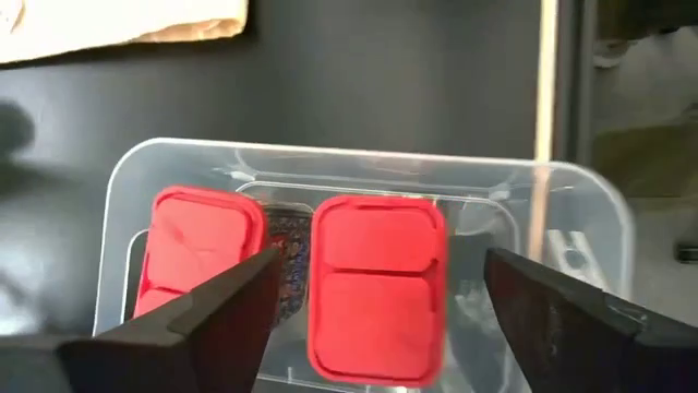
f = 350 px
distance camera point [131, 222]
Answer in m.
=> 0.156 m
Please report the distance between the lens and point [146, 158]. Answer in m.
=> 0.149 m
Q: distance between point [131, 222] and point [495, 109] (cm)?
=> 19.8 cm
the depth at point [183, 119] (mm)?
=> 229 mm
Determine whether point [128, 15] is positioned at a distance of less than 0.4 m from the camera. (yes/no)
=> Yes
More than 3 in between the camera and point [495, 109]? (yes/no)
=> Yes
